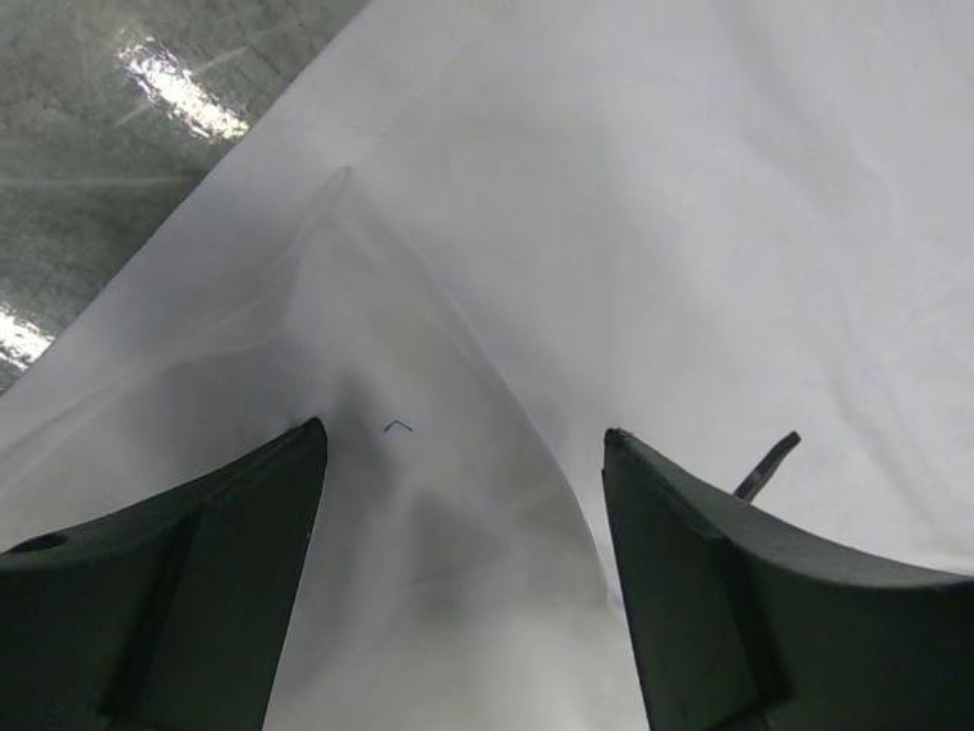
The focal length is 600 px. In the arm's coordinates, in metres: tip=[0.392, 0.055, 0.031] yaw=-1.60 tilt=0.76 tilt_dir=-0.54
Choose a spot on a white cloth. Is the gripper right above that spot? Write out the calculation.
White cloth: at (671, 221)
Going straight down, the gripper lands at: (435, 418)
Gap right in the image ≈ 0.075 m
Gap up in the image ≈ 0.053 m
Image right, in the arm's axes = (cos(yaw), sin(yaw)) = (cos(-1.60), sin(-1.60)) = (-0.029, -1.000)
Image up, in the arm's axes = (-sin(yaw), cos(yaw)) = (1.000, -0.029)
Move = gap right × image right + gap up × image up = 0.075 × (-0.029, -1.000) + 0.053 × (1.000, -0.029) = (0.051, -0.077) m
New position = tip + move = (0.392, 0.055) + (0.051, -0.077) = (0.443, -0.022) m
Distance to move = √(0.051² + (-0.077)²) = 0.092 m
Lined up (within 0.02 m)? 0.092 ≥ 0.02, so no
